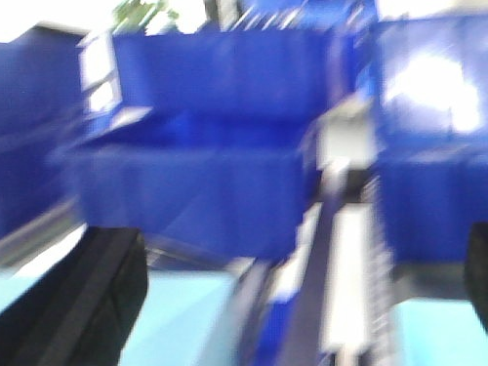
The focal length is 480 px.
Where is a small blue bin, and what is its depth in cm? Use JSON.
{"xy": [217, 185], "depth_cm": 68.0}
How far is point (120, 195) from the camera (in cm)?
72.2
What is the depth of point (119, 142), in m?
0.815
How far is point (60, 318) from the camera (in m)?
0.086
